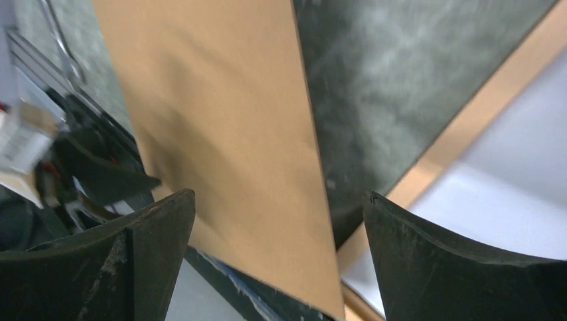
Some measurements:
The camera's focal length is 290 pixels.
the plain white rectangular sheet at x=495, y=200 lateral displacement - Right: 14 cm
